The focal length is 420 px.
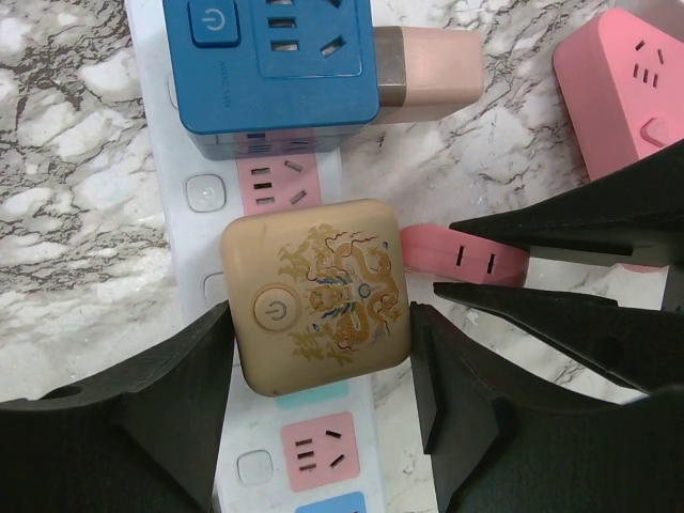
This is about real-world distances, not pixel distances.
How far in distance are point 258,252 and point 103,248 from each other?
0.115 meters

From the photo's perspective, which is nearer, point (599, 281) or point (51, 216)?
point (51, 216)

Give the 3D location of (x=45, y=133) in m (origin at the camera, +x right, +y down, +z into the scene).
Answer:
(-0.136, -0.058, 0.187)

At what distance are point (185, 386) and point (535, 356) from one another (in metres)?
0.219

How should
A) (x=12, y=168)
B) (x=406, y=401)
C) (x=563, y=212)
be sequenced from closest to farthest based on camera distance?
(x=563, y=212)
(x=12, y=168)
(x=406, y=401)

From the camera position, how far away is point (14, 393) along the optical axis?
0.641ft

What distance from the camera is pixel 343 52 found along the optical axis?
124 mm

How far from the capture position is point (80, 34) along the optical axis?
0.611 ft

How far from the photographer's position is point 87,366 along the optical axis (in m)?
0.201

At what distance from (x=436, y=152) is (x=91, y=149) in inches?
6.69

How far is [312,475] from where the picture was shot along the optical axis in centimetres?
19.6

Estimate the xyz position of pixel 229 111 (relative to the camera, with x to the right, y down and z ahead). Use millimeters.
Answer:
(-33, -42, 118)

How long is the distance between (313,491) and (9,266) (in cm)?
17.5

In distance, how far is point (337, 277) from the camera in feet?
0.426

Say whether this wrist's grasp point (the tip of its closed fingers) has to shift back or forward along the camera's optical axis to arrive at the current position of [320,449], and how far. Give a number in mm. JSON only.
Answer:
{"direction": "forward", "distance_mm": 47}

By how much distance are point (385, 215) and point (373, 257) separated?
0.014 m

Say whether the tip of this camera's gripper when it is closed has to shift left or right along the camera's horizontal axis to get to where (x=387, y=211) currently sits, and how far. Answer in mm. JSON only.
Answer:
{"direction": "right", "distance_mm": 20}

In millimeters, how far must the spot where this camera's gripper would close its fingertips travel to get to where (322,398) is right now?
66

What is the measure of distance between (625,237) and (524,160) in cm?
12.7

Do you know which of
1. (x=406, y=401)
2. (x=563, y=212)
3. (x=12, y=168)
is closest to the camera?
(x=563, y=212)

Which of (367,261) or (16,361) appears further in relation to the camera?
(16,361)

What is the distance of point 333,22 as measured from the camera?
0.122 meters

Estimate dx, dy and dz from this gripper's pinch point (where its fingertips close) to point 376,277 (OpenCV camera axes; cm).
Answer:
(1.7, -1.4, -1.6)

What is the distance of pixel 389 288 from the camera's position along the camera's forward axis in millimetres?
135

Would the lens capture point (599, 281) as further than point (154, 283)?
Yes

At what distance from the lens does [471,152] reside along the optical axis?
230 mm

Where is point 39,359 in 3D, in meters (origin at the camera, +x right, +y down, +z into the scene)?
(-0.145, 0.046, 0.196)
